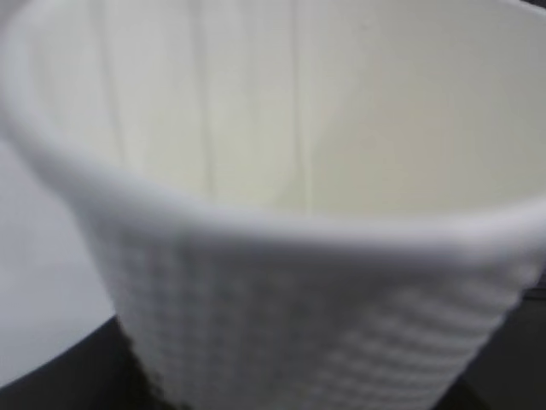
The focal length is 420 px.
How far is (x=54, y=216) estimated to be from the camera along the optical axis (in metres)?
0.538

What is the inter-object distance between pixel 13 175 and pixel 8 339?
1.063ft

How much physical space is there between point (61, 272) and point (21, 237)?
92mm

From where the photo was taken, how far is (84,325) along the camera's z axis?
1.292 ft

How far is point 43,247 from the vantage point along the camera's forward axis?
1.599ft

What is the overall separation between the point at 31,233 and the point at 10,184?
5.53 inches

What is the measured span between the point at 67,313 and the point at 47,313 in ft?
0.063

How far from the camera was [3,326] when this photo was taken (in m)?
0.391

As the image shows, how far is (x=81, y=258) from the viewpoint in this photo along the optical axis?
18.58 inches

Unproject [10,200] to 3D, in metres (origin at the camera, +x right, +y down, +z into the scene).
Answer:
(-0.351, 0.012, 0.567)

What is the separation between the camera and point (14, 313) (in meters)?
0.404

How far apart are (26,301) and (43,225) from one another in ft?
0.427

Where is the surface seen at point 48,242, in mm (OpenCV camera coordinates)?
(-263, 60, 495)

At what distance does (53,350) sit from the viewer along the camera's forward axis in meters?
0.371

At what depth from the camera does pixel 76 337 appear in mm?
383

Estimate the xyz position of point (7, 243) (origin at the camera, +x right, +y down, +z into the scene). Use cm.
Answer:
(-30.9, 6.0, 49.2)

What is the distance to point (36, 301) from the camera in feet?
1.374
